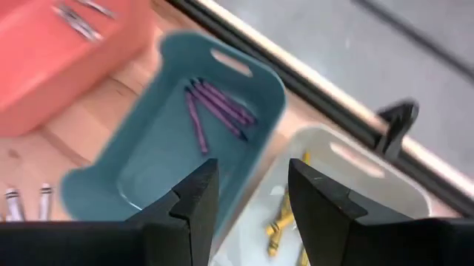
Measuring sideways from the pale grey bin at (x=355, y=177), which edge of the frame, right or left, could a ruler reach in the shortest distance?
right
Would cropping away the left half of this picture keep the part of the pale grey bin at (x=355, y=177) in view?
yes
